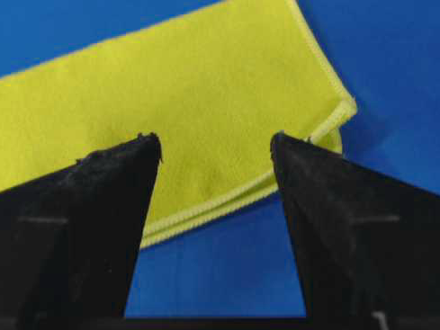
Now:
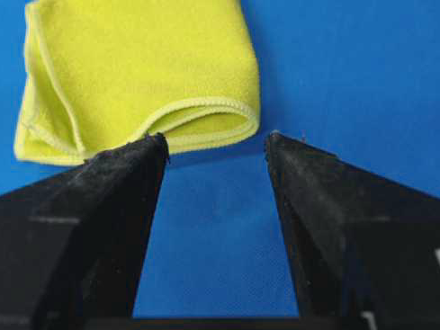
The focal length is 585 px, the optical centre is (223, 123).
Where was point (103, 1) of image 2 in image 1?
out of view
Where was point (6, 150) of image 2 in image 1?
out of view
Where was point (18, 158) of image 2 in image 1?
out of view
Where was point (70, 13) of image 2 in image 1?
out of view
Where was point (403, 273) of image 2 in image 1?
on the gripper
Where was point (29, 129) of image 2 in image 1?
out of view
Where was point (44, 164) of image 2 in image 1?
out of view
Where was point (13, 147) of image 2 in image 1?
out of view
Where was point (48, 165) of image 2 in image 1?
out of view
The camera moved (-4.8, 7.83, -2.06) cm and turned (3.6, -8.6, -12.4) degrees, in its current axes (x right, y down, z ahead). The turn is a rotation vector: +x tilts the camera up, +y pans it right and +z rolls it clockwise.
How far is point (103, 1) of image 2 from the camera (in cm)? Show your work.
Same point in image 1: out of view, so can't triangulate
Depth by eye ≈ 42.0 cm
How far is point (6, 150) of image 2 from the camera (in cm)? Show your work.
Same point in image 1: out of view, so can't triangulate
Depth by eye ≈ 37.0 cm
